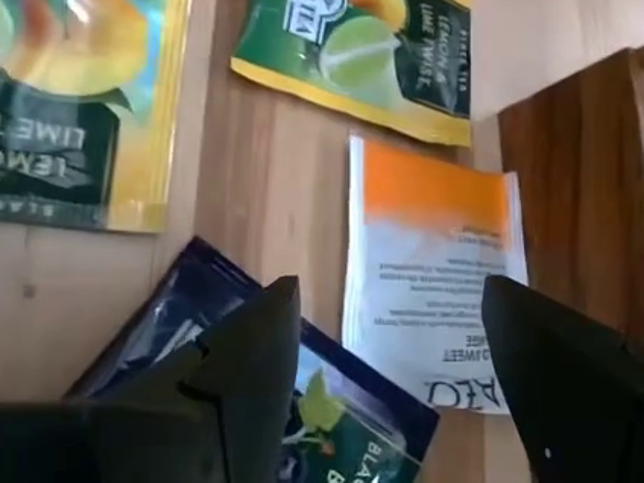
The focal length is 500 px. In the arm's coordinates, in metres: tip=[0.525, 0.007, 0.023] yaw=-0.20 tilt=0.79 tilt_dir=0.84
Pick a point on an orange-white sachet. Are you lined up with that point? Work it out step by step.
Orange-white sachet: pixel (433, 278)
Going straight down, the gripper lands at: (352, 306)
Offset right in the picture ~ 0.026 m
Offset up in the picture ~ 0.009 m
Picture right, in the arm's axes = (cos(yaw), sin(yaw)) = (cos(-0.20), sin(-0.20)) = (0.980, -0.199)
Picture up, in the arm's axes = (-sin(yaw), cos(yaw)) = (0.199, 0.980)
Move = offset right * picture right + offset up * picture up = 0.026 * (0.980, -0.199) + 0.009 * (0.199, 0.980) = (0.027, 0.004) m
Goal = tip + move = (0.525, 0.007) + (0.027, 0.004) = (0.552, 0.011) m
Length of the move = sqrt(0.027**2 + 0.004**2) = 0.027 m
Lined up (within 0.02 m)? 0.027 >= 0.02, so no
